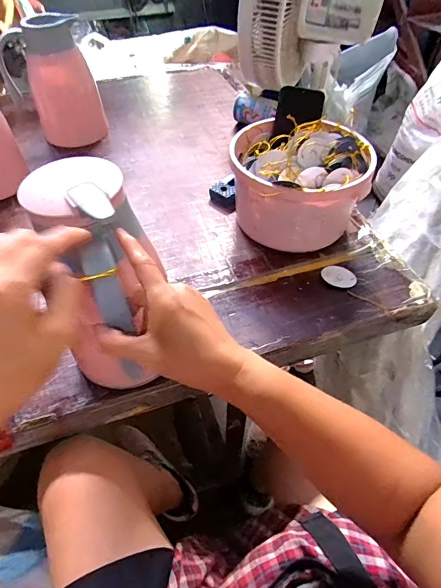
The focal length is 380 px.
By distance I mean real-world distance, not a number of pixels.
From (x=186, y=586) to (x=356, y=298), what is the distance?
0.43m

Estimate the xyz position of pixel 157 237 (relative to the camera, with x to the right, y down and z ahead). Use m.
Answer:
(-0.109, -0.097, 0.651)

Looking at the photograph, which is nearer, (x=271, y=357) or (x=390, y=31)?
(x=271, y=357)

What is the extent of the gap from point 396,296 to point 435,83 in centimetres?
142.0

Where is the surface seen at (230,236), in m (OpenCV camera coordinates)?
(0.018, -0.099, 0.657)

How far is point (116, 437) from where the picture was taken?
0.85m

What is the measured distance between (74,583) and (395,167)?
5.970 feet

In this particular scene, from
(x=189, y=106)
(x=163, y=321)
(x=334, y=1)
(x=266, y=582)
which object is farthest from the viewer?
(x=189, y=106)

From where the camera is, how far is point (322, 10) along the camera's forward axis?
2.613 ft

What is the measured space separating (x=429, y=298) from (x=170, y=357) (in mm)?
452

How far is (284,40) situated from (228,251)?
0.49m

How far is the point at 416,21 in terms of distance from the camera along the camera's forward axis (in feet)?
6.18

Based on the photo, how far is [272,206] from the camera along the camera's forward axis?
0.57 meters

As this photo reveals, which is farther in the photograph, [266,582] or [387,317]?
[387,317]

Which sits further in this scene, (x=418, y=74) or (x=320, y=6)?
(x=418, y=74)

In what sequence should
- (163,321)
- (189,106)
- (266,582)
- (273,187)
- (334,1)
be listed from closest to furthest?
1. (163,321)
2. (266,582)
3. (273,187)
4. (334,1)
5. (189,106)

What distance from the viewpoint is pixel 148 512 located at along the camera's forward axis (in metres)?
0.50

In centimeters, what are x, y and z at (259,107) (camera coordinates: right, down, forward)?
(9.0, -43.1, 87.5)

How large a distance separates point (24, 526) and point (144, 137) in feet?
2.64

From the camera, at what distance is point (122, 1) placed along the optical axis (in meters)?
1.98

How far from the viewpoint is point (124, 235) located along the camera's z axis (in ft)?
1.04

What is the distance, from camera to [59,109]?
0.83 meters

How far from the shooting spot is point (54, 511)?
435 millimetres
